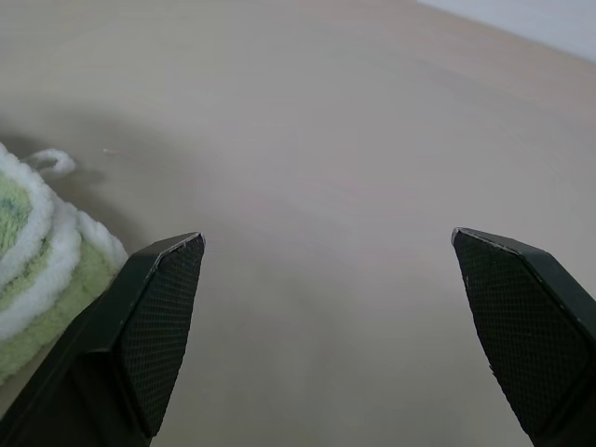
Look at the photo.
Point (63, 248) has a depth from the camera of 141 millimetres.
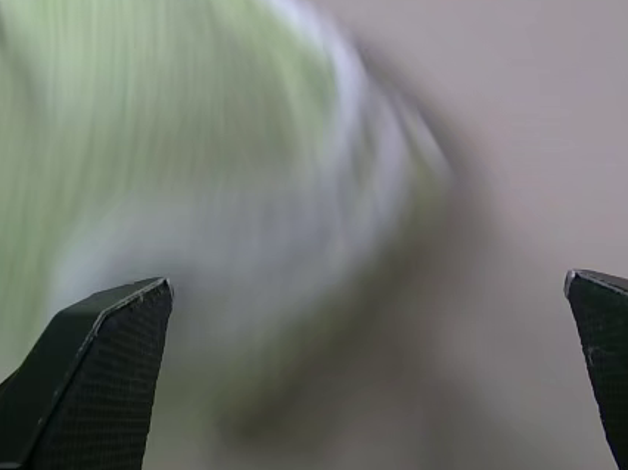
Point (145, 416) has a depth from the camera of 88 millimetres.
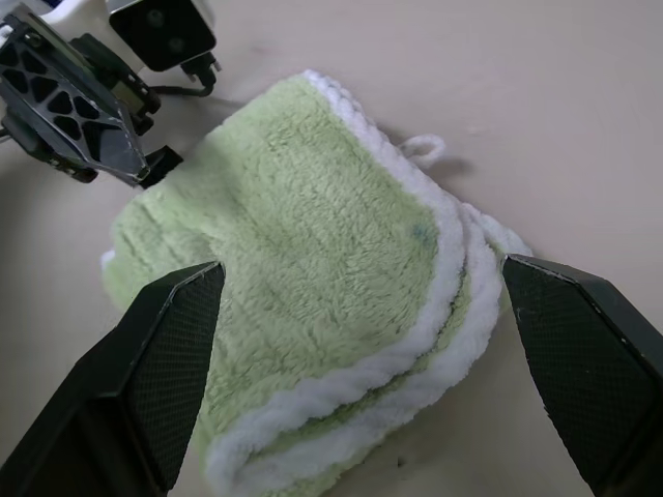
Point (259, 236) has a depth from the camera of 171 millimetres.
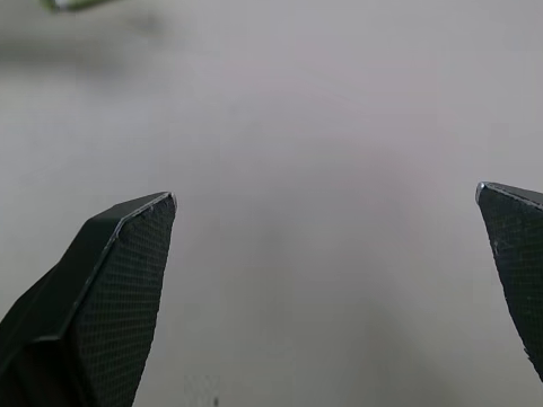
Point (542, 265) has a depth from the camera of 77 millimetres.
